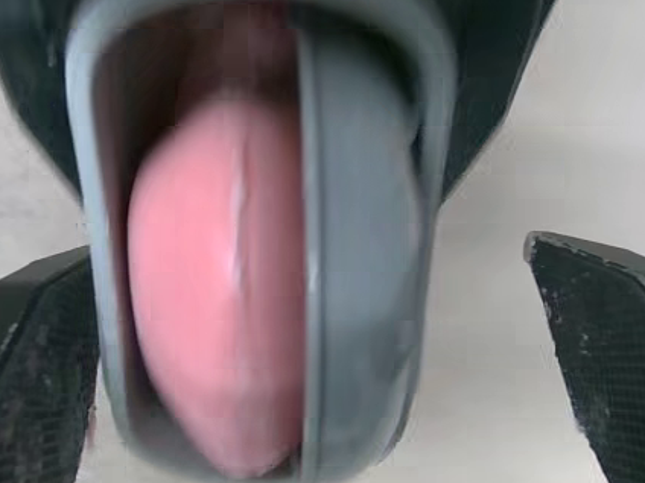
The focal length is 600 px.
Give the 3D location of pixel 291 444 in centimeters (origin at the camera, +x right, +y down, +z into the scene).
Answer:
(-0.3, 2.2, 6.6)

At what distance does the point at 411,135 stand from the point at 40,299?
0.047 meters

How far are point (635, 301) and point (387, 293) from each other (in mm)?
36

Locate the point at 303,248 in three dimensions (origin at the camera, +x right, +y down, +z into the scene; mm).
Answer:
(-2, 1, 57)

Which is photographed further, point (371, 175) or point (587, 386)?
point (587, 386)

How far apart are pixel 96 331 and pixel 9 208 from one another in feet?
0.221

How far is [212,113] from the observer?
0.059m

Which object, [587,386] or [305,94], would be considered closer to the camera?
[305,94]

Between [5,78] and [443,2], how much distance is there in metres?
0.050

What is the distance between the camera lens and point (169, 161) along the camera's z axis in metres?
0.059

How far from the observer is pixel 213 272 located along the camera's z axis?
0.183 ft

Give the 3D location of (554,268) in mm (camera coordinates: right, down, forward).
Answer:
(35, 4, 94)

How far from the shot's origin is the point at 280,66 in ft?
0.201

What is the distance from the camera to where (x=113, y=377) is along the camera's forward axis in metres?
0.067

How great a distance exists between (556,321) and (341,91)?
58mm

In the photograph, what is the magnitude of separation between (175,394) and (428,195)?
0.112 ft

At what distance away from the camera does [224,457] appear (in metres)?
0.066

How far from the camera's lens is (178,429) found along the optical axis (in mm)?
71

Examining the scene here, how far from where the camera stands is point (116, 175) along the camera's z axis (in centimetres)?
6.1

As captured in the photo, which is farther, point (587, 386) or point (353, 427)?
point (587, 386)

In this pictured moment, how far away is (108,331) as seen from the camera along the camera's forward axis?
65 mm
